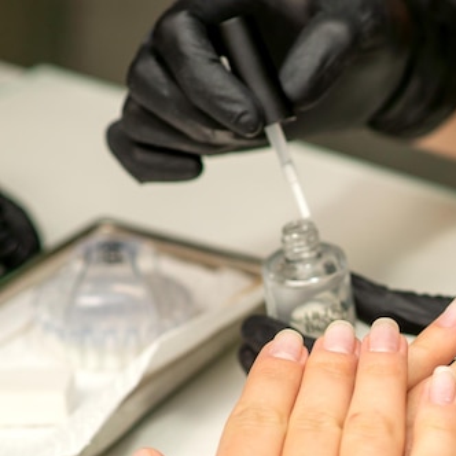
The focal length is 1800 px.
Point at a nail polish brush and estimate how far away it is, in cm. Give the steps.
Location: (265, 92)
Endpoints: (235, 18), (309, 217)
Size in pixels = √((309 - 235)² + (217 - 18)²) = 212 px
Actual size ≈ 6.9 cm
Distance = focal length × actual size / size in pixels = 1800 × 6.9 / 212 = 58.6 cm
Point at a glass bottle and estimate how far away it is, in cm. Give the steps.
Location: (308, 280)
Endpoints: (290, 221), (322, 333)
Size in pixels = √((322 - 290)² + (333 - 221)²) = 116 px
Actual size ≈ 3.7 cm
Distance = focal length × actual size / size in pixels = 1800 × 3.7 / 116 = 57.4 cm
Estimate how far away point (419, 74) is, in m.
0.69
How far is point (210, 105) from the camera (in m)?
0.58
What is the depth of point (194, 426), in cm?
60.1
